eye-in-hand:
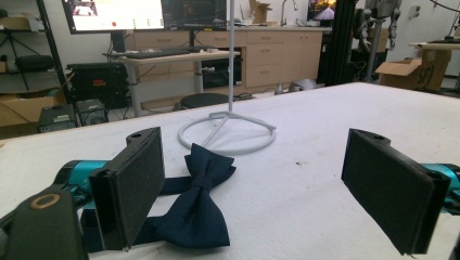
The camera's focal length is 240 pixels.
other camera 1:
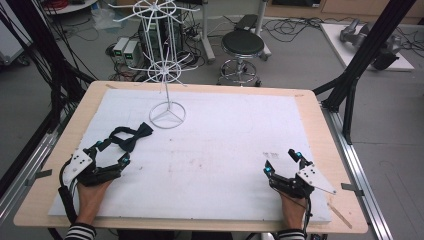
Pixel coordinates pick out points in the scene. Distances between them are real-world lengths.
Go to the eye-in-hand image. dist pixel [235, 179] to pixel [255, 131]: 0.127m.
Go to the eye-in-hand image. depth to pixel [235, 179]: 0.234m.
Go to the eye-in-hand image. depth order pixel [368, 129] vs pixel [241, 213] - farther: Pixel [368, 129].
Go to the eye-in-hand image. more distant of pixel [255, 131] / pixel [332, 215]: Pixel [255, 131].
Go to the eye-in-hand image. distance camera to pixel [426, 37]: 3.464m.
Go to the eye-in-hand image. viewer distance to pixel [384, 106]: 0.458m.
